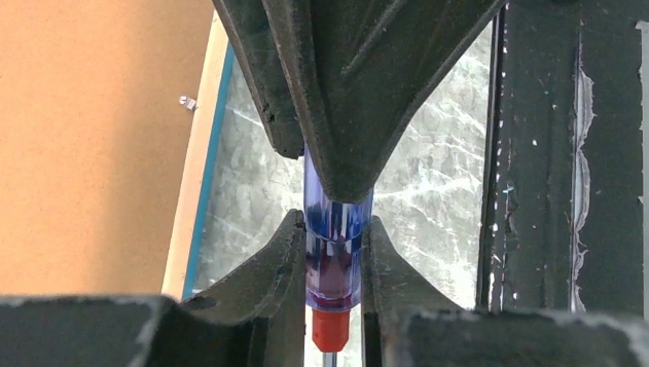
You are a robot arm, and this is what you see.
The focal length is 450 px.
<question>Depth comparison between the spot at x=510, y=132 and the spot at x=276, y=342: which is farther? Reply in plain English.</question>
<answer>the spot at x=510, y=132</answer>
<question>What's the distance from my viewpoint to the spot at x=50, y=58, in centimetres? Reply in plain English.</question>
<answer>Looks like 34.4 centimetres.</answer>
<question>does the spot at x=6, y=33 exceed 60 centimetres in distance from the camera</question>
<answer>nope</answer>
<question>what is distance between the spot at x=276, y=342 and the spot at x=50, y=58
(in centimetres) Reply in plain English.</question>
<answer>About 36.1 centimetres apart.</answer>
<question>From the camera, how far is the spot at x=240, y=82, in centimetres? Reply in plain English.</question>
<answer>It's roughly 34.8 centimetres from the lens.</answer>
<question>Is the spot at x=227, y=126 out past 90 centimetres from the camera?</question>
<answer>nope</answer>
